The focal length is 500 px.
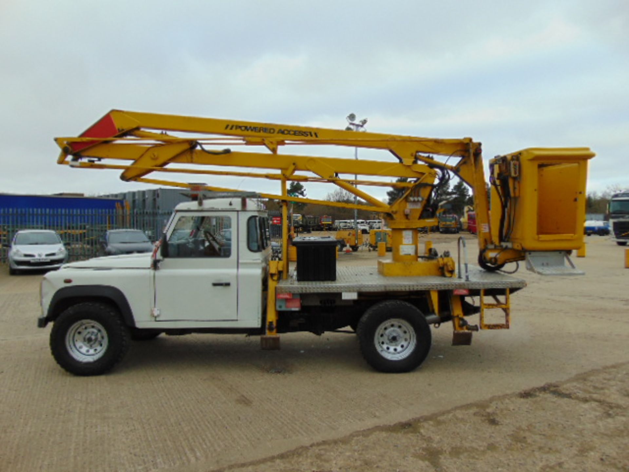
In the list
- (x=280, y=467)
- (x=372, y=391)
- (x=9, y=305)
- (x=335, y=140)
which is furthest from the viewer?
(x=9, y=305)

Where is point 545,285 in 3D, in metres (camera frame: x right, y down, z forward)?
(6.54, 1.39, 14.09)

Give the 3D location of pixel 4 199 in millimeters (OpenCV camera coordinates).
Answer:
(-15295, -1804, 24547)

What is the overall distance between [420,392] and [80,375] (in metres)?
4.08

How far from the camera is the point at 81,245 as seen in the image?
20.8m

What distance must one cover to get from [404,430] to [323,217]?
5047 centimetres

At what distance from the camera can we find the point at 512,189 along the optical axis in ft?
21.7

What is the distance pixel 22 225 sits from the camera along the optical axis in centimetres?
2094

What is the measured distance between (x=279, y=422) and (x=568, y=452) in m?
2.50

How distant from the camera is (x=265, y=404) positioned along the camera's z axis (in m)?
5.21

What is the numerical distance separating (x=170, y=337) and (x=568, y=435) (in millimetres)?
5988

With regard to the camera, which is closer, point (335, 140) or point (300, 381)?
point (300, 381)

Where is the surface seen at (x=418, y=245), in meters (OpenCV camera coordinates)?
(1.51, 0.14, 7.21)

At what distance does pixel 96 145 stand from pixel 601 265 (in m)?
19.2

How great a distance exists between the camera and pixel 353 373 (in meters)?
6.25

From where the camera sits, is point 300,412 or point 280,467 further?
point 300,412

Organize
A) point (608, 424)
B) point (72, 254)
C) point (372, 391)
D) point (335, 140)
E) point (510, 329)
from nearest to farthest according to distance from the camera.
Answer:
point (608, 424) < point (372, 391) < point (335, 140) < point (510, 329) < point (72, 254)

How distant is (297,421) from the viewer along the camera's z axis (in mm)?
4742

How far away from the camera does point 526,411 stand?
4898 mm

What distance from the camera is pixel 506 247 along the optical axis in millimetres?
6895

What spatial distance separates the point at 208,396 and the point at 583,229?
5056 mm

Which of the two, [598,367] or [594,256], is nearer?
[598,367]

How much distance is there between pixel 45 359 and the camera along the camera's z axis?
6.86m
